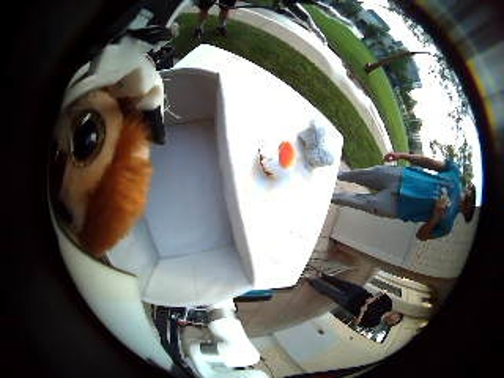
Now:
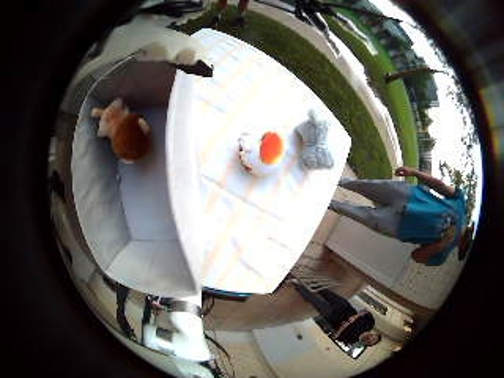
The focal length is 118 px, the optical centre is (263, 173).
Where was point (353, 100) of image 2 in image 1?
[337, 95]
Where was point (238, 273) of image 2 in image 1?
[267, 268]
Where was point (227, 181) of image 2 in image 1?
[252, 187]
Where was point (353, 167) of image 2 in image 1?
[347, 160]
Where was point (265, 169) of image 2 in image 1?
[282, 172]
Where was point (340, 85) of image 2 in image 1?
[323, 83]
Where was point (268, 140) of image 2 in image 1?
[284, 149]
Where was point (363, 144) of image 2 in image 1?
[351, 136]
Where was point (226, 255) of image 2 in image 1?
[255, 254]
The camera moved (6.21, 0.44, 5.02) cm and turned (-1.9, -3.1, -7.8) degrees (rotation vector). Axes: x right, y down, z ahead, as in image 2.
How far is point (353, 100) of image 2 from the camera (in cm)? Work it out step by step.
In image 1: (337, 95)
Lens distortion: too large to triangulate
Depth by eye ~ 148.8 cm
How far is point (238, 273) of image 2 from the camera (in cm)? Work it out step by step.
In image 1: (267, 268)
Lens distortion: too large to triangulate
Depth by eye ~ 28.3 cm
